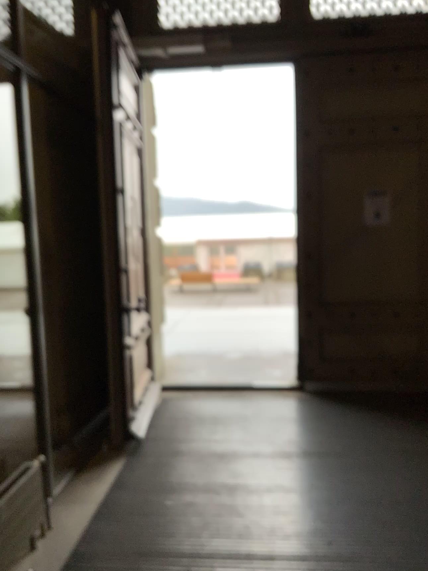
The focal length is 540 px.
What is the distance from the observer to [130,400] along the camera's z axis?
3.94 meters

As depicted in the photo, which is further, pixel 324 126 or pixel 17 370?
pixel 324 126

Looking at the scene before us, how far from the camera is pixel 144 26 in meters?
4.32

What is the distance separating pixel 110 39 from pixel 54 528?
2.89 m

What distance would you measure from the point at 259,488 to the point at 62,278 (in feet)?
6.58

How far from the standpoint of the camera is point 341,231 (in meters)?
4.75

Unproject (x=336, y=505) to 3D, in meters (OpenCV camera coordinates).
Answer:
(0.64, 1.15, 2.82)

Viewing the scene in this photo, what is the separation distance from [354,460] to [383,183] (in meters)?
2.46

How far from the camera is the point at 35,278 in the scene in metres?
2.90

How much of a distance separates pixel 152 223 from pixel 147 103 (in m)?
1.04

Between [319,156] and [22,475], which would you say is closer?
[22,475]

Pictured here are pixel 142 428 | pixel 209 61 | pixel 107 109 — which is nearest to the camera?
pixel 107 109

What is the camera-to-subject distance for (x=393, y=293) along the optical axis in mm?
4763

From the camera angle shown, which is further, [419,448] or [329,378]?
[329,378]

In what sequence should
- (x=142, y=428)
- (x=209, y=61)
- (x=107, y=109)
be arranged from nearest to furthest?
1. (x=107, y=109)
2. (x=142, y=428)
3. (x=209, y=61)

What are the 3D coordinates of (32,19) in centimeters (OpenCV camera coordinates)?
(-125, -184, 377)

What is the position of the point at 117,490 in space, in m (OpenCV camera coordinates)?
(-0.55, 1.17, 3.06)

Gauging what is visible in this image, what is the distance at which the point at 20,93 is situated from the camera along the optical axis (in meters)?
2.79

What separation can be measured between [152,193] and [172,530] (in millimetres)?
2990

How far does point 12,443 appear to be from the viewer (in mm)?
3623

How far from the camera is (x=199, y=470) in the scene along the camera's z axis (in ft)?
10.8

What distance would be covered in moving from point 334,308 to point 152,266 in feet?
5.46

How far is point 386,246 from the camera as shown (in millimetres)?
4742
